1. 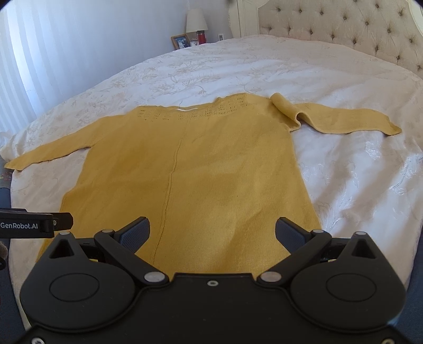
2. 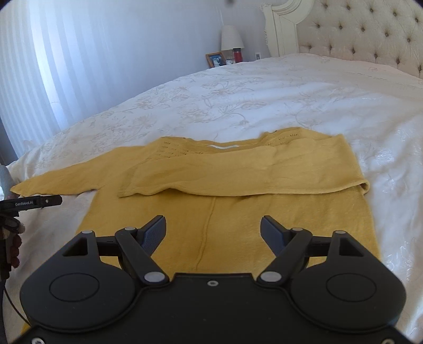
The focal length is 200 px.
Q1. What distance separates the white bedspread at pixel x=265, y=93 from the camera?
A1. 50.2 centimeters

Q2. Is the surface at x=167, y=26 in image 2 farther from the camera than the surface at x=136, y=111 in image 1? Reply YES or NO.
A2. YES

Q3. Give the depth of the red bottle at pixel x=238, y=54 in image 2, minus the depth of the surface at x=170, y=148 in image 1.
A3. 90.3 centimeters

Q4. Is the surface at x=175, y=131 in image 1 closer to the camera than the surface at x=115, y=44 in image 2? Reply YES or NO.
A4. YES

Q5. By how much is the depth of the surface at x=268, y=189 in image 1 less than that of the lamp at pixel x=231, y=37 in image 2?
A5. 109.7 centimeters

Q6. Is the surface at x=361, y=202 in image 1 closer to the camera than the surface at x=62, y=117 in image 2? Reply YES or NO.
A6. YES

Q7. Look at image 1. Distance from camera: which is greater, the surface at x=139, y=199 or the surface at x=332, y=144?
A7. the surface at x=332, y=144

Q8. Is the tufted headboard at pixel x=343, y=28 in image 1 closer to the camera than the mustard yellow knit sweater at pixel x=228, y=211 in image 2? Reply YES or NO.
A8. NO

